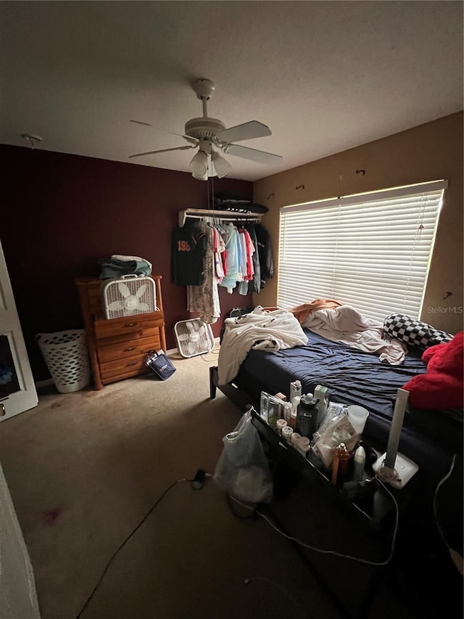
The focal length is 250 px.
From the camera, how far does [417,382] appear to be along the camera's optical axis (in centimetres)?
117

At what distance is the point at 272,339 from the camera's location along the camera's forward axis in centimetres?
196

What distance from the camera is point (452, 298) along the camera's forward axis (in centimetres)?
186

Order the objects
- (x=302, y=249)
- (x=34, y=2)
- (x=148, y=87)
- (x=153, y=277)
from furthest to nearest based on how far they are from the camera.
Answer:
(x=302, y=249) → (x=153, y=277) → (x=148, y=87) → (x=34, y=2)

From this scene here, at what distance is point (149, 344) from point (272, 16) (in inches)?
99.3

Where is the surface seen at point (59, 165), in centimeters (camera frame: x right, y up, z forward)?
(-162, 135, 231)

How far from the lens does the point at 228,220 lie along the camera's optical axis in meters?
3.24

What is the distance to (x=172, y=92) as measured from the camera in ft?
4.67

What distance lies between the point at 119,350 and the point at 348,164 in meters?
2.90

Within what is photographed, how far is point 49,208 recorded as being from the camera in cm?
234

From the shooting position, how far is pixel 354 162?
2.31 m

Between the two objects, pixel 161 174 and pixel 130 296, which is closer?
pixel 130 296

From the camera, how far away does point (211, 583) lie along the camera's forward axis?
42.1 inches

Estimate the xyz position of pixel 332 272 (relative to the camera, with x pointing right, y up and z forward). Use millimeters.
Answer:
(1110, 409, 2719)

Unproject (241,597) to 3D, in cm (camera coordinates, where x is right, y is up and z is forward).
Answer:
(4, -120, 103)

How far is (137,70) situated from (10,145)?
1.67m

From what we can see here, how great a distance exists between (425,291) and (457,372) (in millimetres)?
1142

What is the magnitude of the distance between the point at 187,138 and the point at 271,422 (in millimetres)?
1672

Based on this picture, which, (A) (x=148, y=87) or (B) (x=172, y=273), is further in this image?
(B) (x=172, y=273)

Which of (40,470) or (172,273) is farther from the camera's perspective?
(172,273)

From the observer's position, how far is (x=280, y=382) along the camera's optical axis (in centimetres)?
169

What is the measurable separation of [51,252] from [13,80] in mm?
1430

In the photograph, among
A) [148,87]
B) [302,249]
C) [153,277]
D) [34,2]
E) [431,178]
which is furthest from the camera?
[302,249]
